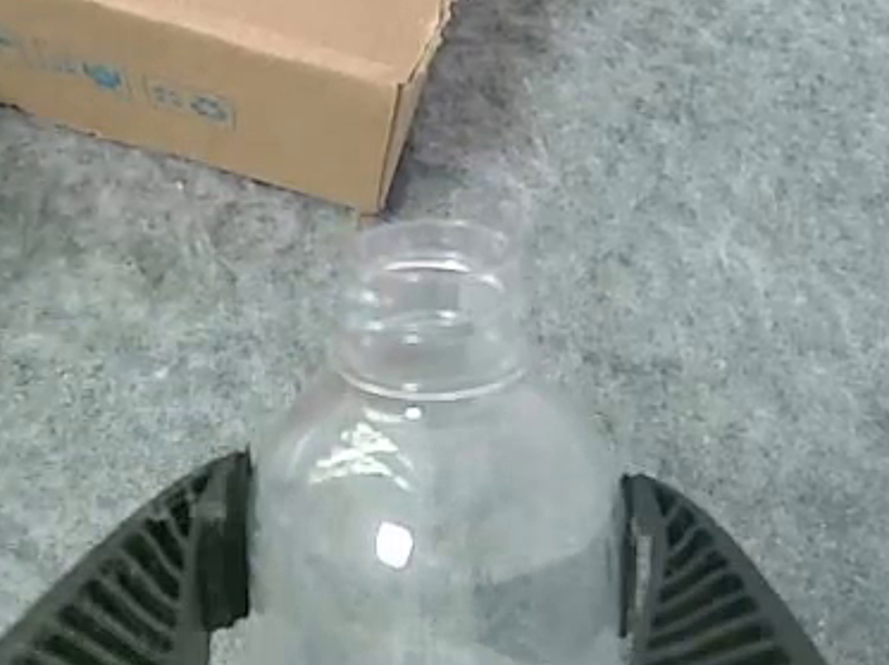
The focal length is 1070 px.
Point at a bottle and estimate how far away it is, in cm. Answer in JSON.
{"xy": [437, 547], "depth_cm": 13.2}
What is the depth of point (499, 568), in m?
0.13
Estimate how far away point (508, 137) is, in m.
0.26
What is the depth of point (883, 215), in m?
0.26
